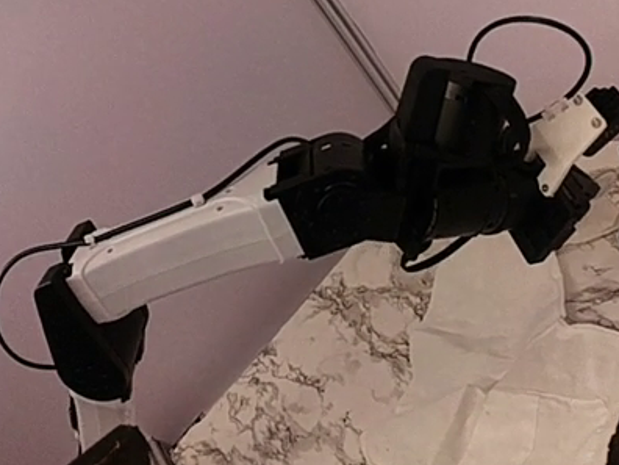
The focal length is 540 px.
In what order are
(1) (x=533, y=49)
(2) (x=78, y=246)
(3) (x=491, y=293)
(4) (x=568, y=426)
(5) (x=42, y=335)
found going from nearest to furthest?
1. (4) (x=568, y=426)
2. (2) (x=78, y=246)
3. (3) (x=491, y=293)
4. (1) (x=533, y=49)
5. (5) (x=42, y=335)

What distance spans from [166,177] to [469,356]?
51.7 cm

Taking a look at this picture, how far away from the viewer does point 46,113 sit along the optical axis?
707 mm

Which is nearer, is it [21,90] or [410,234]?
[410,234]

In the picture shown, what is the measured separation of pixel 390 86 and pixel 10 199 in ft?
2.23

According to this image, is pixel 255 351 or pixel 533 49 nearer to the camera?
pixel 533 49

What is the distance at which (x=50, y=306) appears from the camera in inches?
14.83

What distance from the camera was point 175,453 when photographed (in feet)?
2.52

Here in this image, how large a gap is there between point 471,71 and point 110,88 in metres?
0.59

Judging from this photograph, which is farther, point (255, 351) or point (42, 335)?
point (255, 351)

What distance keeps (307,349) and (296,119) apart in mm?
388

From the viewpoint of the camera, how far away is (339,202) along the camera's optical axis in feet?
1.13

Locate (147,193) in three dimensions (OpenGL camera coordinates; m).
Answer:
(-0.247, 0.056, -0.797)

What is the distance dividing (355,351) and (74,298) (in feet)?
1.31

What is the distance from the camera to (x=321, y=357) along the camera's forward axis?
2.381 feet

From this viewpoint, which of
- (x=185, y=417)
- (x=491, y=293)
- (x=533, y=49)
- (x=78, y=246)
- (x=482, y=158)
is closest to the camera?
(x=482, y=158)

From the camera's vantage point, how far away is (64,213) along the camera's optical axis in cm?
73.8

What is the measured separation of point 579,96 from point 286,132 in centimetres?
59.8

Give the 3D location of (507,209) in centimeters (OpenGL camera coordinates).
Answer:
(14.4, 1.6, -37.6)

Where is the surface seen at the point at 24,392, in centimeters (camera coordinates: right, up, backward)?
(-43.7, -24.7, -72.6)

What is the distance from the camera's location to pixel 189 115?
814 mm

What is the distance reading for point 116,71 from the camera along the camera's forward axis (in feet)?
2.46

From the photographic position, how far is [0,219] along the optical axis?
2.271 feet
